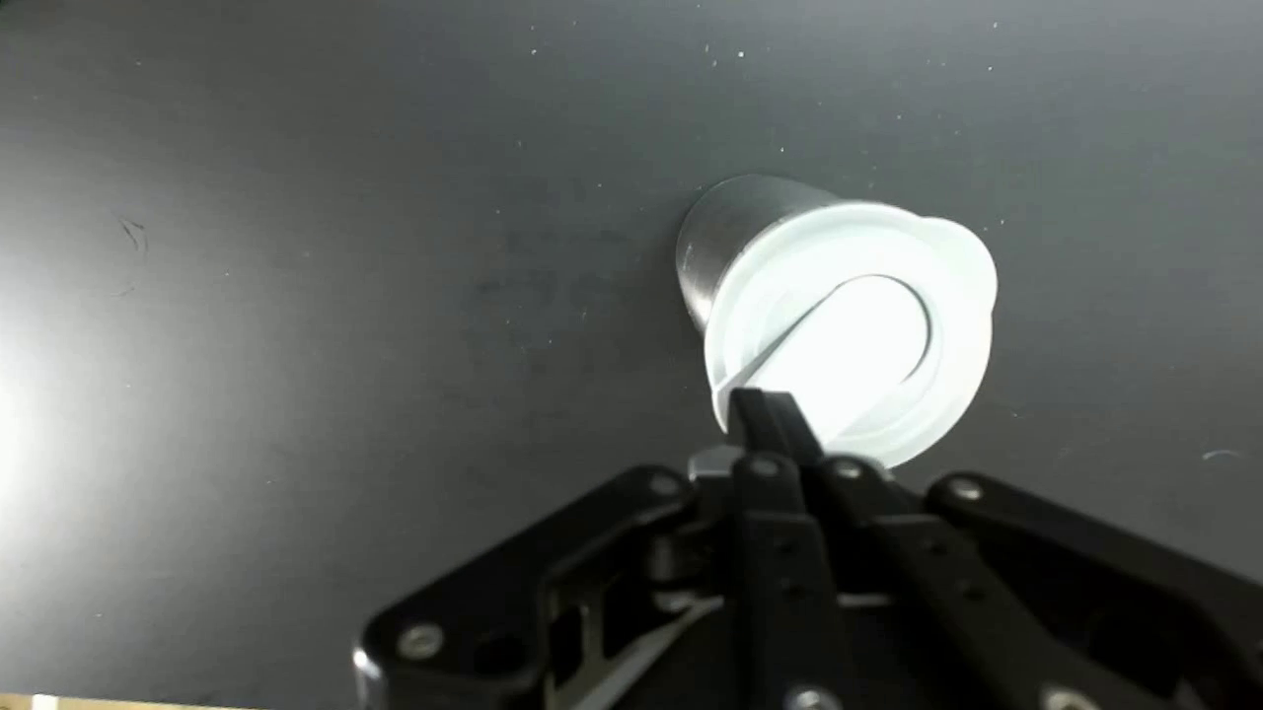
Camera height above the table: 460 millimeters
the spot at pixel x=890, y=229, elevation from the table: 244 millimeters
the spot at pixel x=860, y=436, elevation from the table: 247 millimeters
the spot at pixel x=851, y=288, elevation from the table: 246 millimeters
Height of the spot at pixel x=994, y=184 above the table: 0 millimeters
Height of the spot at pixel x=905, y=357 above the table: 246 millimeters
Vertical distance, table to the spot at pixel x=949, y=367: 244 millimeters
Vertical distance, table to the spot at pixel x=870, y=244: 244 millimeters
